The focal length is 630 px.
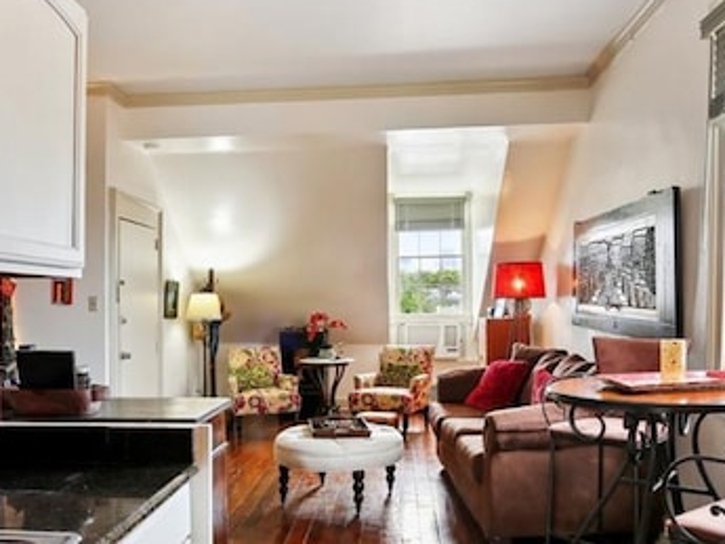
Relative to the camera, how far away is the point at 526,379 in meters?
4.47

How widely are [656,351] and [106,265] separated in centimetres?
381

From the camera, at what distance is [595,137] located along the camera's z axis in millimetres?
4301

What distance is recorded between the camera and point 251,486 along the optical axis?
4160 millimetres

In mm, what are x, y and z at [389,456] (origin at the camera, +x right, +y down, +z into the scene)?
(158, 1095, 3680)

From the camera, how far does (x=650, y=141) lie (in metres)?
3.36

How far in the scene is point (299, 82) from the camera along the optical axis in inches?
177

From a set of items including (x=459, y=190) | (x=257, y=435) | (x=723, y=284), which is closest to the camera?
(x=723, y=284)

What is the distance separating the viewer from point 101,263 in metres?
4.72

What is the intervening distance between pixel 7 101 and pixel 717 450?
2760 millimetres

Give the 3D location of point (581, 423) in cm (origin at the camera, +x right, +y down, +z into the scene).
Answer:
(105, 73, 303)

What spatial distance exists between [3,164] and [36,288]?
3.74m

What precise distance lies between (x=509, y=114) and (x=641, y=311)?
1820 mm

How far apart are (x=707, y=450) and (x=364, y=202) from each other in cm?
386

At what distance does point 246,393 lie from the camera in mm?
5946

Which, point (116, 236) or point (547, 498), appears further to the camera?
point (116, 236)

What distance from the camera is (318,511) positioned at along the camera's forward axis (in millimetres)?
3682

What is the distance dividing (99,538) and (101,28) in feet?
10.5

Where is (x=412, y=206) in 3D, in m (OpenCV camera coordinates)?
(0.57, -0.74, 7.17)

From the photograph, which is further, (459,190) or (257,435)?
(459,190)

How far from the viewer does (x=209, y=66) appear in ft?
13.6

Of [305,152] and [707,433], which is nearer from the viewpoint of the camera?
[707,433]

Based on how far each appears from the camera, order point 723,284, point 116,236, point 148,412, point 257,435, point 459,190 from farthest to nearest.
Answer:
1. point 459,190
2. point 257,435
3. point 116,236
4. point 723,284
5. point 148,412
